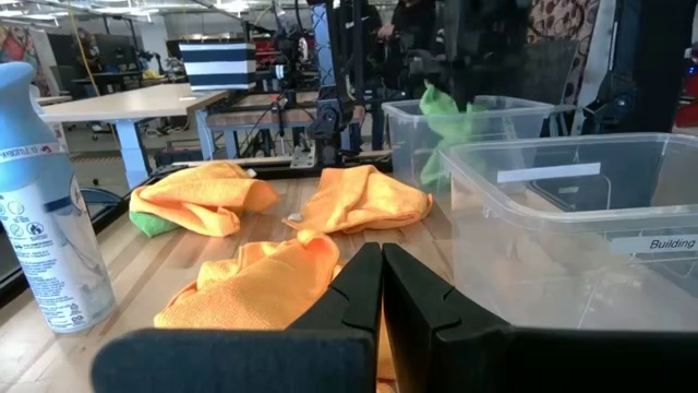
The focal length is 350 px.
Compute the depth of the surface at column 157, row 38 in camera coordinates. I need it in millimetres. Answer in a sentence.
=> Relative to the camera, the surface at column 157, row 38 sits at a depth of 3822 millimetres.
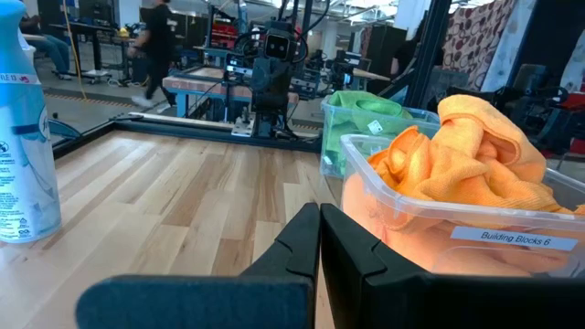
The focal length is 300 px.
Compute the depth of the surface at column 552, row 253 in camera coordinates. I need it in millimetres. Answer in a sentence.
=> Relative to the camera, the surface at column 552, row 253 sits at a depth of 244 millimetres.
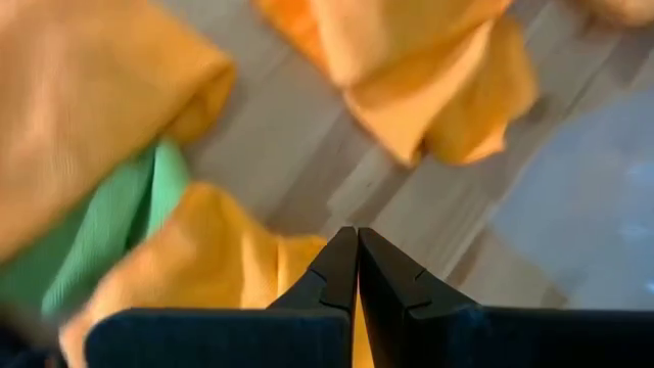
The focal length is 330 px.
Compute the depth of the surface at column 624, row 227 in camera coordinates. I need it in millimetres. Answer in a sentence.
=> Relative to the camera, the surface at column 624, row 227 sits at a depth of 354 millimetres.
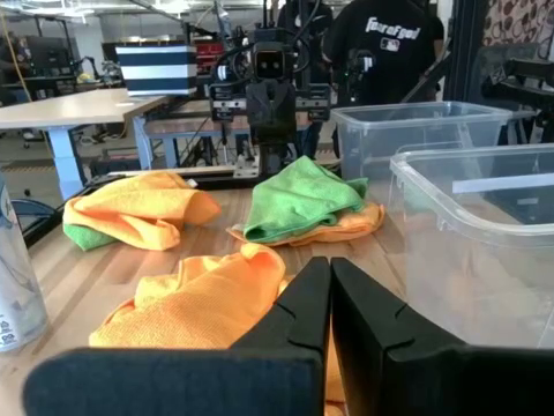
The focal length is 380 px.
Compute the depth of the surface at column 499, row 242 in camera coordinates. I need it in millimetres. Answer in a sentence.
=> Relative to the camera, the surface at column 499, row 242 sits at a depth of 191 millimetres.
